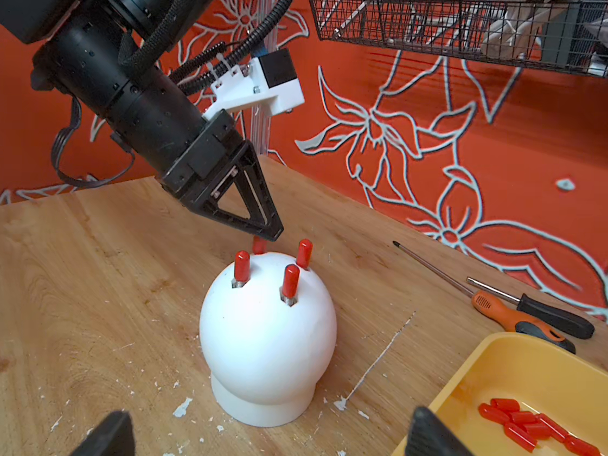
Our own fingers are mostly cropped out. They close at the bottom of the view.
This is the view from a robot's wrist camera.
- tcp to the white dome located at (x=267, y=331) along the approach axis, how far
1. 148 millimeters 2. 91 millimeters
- 1
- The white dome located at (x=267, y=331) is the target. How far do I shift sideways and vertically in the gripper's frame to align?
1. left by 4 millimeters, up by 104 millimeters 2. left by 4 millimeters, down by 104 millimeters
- 2
